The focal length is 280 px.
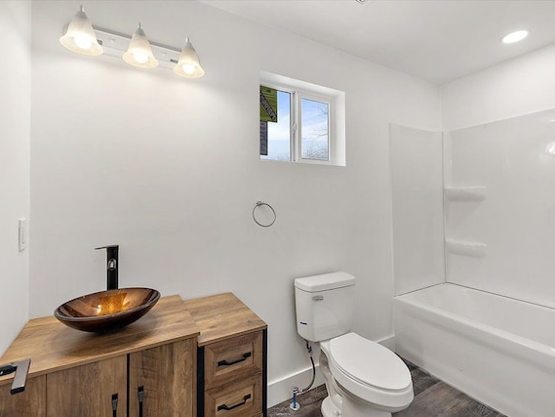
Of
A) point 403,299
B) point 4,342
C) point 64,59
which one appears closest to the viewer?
point 4,342

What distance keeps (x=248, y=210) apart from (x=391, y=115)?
5.44 ft

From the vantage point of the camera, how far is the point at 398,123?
8.39 feet

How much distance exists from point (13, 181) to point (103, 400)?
2.99 feet

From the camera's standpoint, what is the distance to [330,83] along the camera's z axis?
7.13 ft

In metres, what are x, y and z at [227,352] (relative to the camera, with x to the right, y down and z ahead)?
(-0.22, 0.65, 1.25)

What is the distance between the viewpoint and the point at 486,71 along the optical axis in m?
2.52

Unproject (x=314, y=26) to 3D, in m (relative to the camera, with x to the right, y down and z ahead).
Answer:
(0.26, -1.26, 1.92)

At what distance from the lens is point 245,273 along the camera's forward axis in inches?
71.6

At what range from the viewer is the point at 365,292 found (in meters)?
2.35

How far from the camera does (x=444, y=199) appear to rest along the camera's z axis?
113 inches

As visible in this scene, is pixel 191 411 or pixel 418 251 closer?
pixel 191 411

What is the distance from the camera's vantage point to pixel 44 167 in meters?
1.34

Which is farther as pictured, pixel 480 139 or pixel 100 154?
pixel 480 139

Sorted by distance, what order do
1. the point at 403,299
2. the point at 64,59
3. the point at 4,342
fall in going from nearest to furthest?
1. the point at 4,342
2. the point at 64,59
3. the point at 403,299

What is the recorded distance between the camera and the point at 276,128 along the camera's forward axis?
2136 millimetres

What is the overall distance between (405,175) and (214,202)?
1.85 metres

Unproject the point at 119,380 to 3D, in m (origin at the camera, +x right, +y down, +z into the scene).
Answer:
(-0.57, 0.62, 1.02)

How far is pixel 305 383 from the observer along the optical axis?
6.67 ft

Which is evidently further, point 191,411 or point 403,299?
point 403,299

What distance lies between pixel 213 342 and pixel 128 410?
1.18 feet

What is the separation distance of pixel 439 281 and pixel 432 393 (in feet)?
3.68

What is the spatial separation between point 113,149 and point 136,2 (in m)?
0.81
